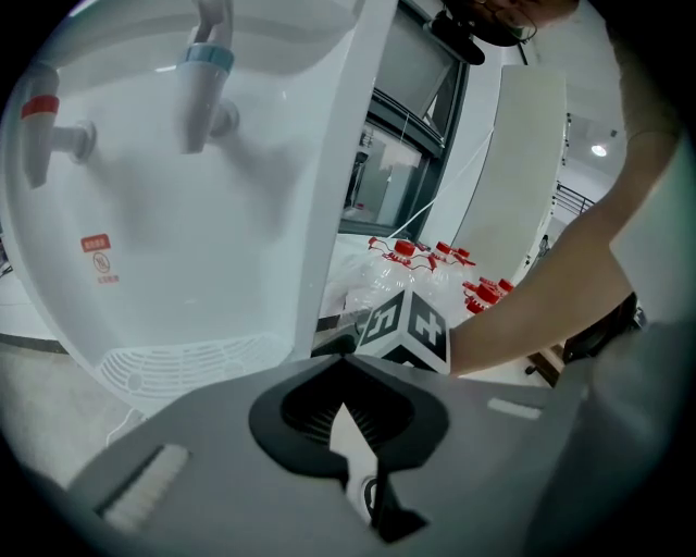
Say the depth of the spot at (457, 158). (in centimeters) approximately 80.9 cm
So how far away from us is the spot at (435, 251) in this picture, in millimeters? approximately 648 mm
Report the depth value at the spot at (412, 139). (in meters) approximately 0.745 m
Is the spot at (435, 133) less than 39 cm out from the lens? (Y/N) N
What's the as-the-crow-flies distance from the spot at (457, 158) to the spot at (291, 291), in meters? approximately 1.297 m
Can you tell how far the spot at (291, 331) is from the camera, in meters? approximately 0.164 m
